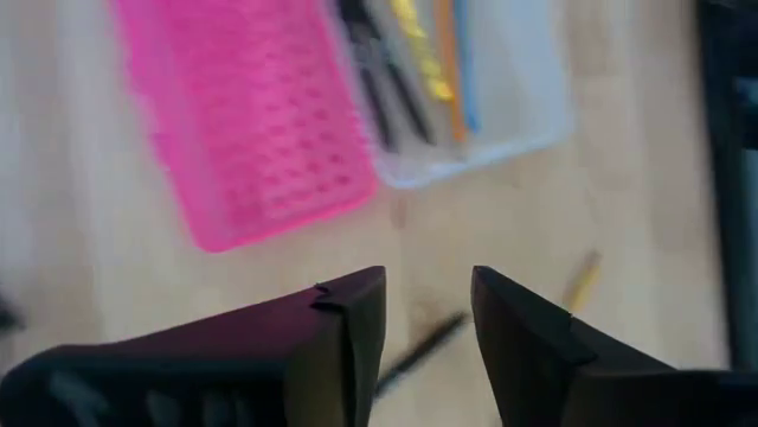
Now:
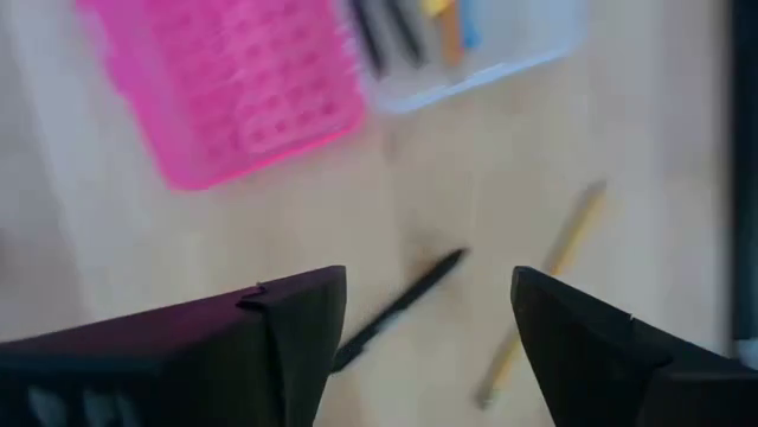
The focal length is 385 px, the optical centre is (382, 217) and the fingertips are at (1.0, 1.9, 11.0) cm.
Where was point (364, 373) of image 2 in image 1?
[374, 425]
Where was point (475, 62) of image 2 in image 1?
[478, 142]
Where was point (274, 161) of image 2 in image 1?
[293, 227]
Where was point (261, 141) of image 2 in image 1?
[281, 208]
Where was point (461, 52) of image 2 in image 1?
[465, 133]
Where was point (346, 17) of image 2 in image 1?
[361, 103]
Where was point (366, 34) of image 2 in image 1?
[379, 118]
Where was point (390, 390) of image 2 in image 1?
out of view
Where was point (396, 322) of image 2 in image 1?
[400, 383]
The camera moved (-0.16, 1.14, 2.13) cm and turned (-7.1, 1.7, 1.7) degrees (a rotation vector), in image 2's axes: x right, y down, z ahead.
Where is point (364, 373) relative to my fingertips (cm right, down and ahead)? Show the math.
In image 1: (374, 425)
Lens distortion: small
Without the rotation = (374, 425) rotated by (7.1, -1.7, -1.7) degrees = (368, 367)
Parallax in y = 367 - 373 = -6 px, too small to triangulate
Depth by eye ≈ 28.3 cm
Right of the camera = (x - centre x) × depth / focal length = (364 - 382) × 28.3 / 385 = -1.3 cm
Down from the camera = (y - centre y) × depth / focal length = (373 - 217) × 28.3 / 385 = 11.5 cm
Offset = (right, down, depth) - fingertips = (-1.3, 11.5, 28.3) - (1.0, 1.9, 11.0) = (-2.3, 9.6, 17.3) cm
Would closing now pinch that exact spot? no
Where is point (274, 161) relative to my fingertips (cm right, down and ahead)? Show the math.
In image 1: (293, 227)
Lens distortion: small
Without the rotation = (293, 227) rotated by (7.1, -1.7, -1.7) degrees = (280, 182)
Parallax in y = 182 - 161 = 21 px
Pixels from centre = 182 - 217 = -35 px
Depth = (focal length × move down - pixels from centre × move ahead) / parallax = (385 × 1.14 - (-35) × 2.13) / 21 = (438.9 - (-74.55)) / 21 = 513.45 / 21 = 24.5 cm
Right of the camera = (x - centre x) × depth / focal length = (274 - 382) × 24.5 / 385 = -6.9 cm
Down from the camera = (y - centre y) × depth / focal length = (161 - 217) × 24.5 / 385 = -3.6 cm
Offset = (right, down, depth) - fingertips = (-6.9, -3.6, 24.5) - (1.0, 1.9, 11.0) = (-7.9, -5.5, 13.5) cm
Would closing now pinch that exact spot? no
